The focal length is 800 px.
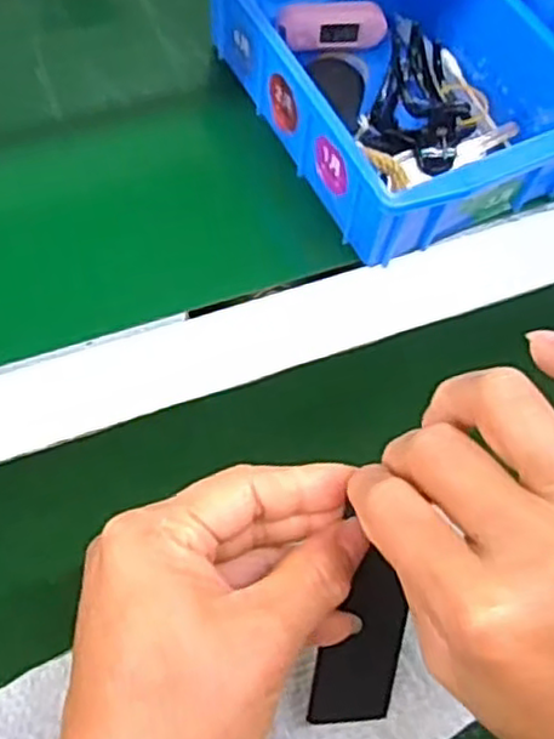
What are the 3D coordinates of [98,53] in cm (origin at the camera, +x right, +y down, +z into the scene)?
(-10.2, -18.0, 44.8)

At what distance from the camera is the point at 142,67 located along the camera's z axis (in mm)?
448

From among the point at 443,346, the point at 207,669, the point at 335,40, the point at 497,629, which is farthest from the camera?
the point at 335,40

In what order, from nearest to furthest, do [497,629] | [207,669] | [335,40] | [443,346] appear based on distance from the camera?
[497,629] → [207,669] → [443,346] → [335,40]

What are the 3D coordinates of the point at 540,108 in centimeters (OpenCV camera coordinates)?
(13.6, -13.6, 41.7)

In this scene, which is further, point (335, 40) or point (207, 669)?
point (335, 40)

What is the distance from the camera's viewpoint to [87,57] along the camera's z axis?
447 millimetres

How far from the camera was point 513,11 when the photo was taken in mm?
404

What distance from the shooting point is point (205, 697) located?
22.0cm

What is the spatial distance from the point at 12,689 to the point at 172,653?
0.112 m

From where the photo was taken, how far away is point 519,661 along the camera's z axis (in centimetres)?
20.1

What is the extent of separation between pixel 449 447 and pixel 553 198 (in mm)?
253

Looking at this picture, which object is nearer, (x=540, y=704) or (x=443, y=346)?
(x=540, y=704)

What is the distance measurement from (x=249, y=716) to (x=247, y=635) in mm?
21

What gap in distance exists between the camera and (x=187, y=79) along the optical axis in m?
0.446

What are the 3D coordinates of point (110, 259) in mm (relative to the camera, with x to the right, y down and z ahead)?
(-103, -69, 489)

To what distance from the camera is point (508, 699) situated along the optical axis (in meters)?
0.207

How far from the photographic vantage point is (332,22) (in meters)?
0.443

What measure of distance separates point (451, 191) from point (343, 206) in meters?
0.060

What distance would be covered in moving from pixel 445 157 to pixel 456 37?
95 millimetres

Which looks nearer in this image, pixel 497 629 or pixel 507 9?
pixel 497 629

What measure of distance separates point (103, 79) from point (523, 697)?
1.234 feet

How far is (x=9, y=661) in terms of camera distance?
1.002 feet
